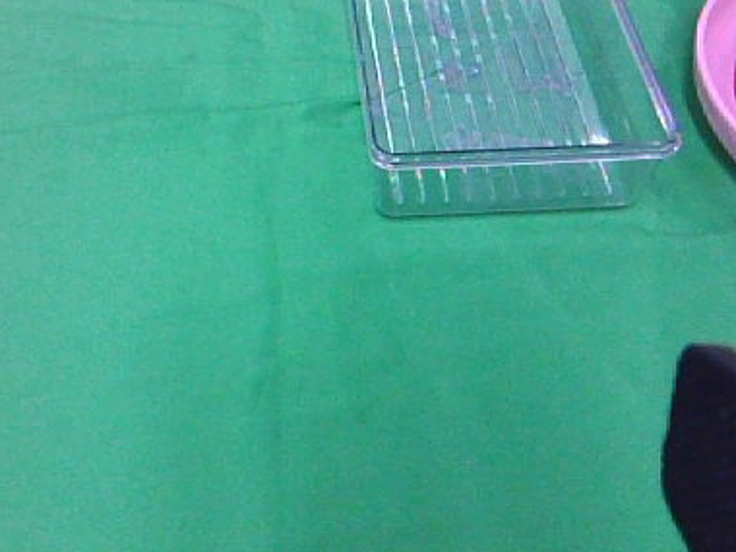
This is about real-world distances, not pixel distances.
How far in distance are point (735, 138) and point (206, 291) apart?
0.255 metres

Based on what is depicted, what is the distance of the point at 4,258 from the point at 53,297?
3.2cm

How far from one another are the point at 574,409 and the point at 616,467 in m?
0.026

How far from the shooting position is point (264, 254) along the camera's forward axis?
430 millimetres

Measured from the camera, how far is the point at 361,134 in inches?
18.60

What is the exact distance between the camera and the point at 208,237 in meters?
0.432

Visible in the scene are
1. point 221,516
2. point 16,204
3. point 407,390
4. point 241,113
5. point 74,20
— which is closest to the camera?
point 221,516

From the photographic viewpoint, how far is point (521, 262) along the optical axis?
1.430 ft

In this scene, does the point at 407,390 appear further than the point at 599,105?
No

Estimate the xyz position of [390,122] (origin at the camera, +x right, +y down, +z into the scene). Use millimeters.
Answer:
(11, -77, 478)

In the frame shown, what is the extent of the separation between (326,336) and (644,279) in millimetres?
142

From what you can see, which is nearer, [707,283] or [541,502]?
[541,502]

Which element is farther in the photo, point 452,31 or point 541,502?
point 452,31

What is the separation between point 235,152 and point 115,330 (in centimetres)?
11.0

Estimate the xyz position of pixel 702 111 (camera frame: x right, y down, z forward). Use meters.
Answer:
(0.168, -0.084, 0.494)

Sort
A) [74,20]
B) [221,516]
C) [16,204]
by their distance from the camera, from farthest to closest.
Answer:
[74,20] → [16,204] → [221,516]

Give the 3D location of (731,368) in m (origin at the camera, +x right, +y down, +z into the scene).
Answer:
(0.041, 0.010, 0.115)

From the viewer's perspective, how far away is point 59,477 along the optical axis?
36.8cm

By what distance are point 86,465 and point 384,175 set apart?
0.175 metres

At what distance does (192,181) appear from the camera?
450mm

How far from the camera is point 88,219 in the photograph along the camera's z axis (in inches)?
17.05

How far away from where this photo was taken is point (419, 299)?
0.422m

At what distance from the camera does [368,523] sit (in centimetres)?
36.8
